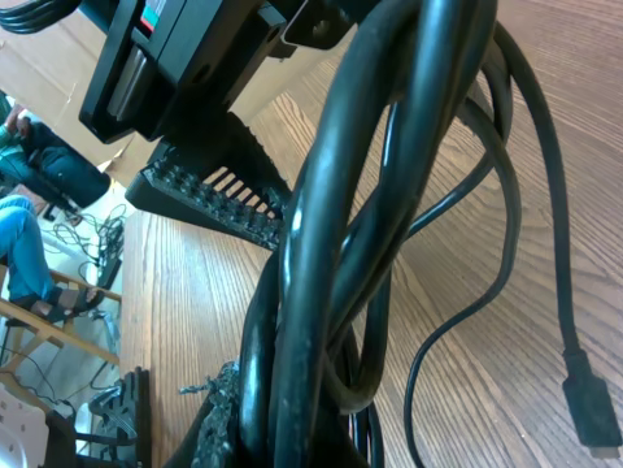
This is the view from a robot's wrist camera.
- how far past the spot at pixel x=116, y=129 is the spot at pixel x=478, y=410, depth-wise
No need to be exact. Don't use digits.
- one hundred ninety-one millimetres
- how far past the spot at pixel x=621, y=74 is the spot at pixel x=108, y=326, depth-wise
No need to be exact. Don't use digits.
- one thousand seven hundred five millimetres
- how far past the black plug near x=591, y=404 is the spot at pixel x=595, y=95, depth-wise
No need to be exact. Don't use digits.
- one hundred forty-one millimetres
